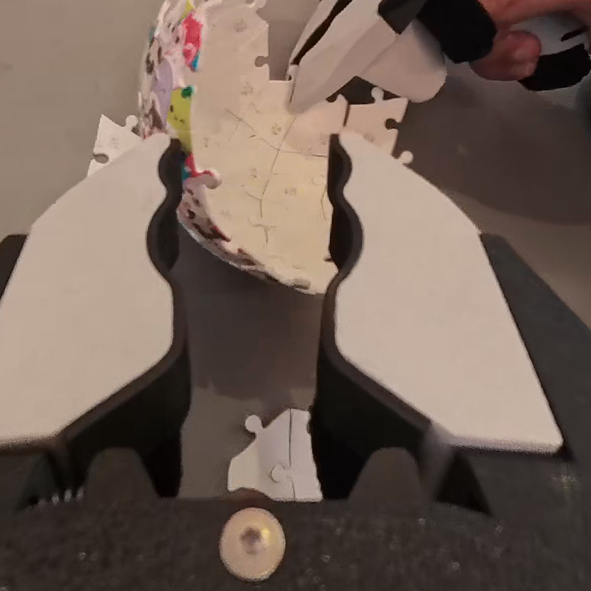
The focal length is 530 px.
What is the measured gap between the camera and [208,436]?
20.0 cm

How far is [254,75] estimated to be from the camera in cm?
21.0

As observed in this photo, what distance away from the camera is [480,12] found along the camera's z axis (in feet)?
0.664

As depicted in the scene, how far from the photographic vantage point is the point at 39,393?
69mm
